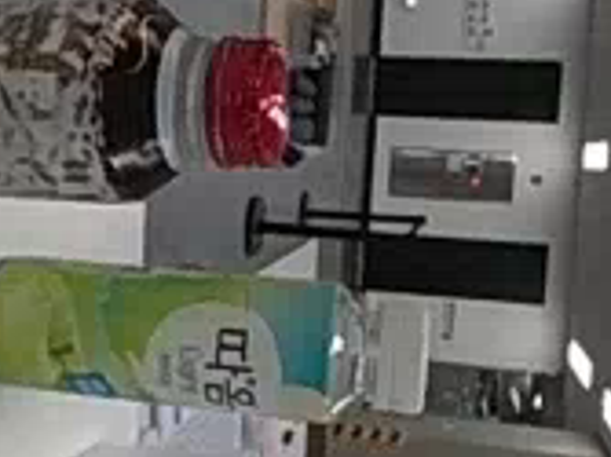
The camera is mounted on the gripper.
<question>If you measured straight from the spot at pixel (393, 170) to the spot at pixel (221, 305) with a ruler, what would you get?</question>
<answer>10.33 metres</answer>
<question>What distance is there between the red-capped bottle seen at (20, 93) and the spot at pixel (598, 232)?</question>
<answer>9.23 metres</answer>
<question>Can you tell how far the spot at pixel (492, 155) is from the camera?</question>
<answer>10.26 metres</answer>
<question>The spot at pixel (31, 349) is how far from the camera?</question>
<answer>0.31 metres</answer>
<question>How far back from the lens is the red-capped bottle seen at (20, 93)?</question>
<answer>0.21 metres</answer>
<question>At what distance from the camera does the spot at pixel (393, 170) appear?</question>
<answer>10.54 metres</answer>
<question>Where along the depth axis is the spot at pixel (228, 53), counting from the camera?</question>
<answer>0.23 metres</answer>
